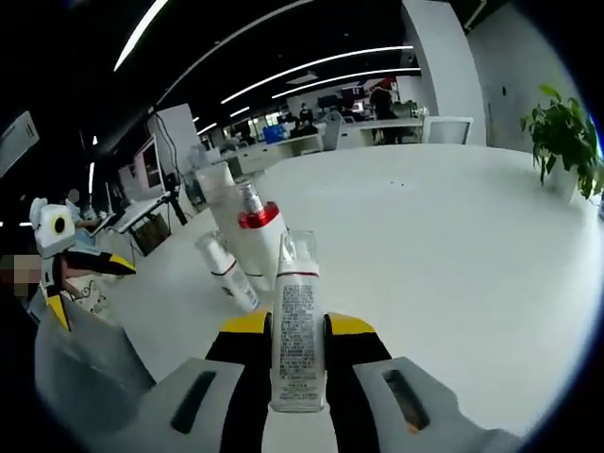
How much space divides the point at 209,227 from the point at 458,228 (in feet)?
2.060

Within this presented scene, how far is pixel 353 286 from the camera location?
0.809ft

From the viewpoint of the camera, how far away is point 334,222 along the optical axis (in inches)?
15.71

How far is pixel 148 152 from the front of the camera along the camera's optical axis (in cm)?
61.7

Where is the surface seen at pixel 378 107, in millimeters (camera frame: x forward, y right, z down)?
(3197, 1573, -2369)

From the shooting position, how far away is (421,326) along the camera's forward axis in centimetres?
16.5

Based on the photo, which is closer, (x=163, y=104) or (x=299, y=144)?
(x=299, y=144)

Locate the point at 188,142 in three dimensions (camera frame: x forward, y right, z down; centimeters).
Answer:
(368.7, -248.1, -188.3)

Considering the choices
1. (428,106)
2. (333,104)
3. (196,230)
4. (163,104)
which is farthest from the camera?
(333,104)

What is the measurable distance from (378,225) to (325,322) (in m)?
0.287

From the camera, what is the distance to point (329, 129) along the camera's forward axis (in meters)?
2.065

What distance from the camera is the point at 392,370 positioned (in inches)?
1.97

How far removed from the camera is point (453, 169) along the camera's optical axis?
1.555 ft

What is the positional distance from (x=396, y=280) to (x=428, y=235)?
0.116 metres

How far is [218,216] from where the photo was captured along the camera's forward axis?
0.233 meters

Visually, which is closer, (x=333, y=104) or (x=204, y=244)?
(x=204, y=244)

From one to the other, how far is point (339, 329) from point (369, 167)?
0.665 m

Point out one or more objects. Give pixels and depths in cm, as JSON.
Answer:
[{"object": "white bottle", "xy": [297, 330], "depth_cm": 9.4}]
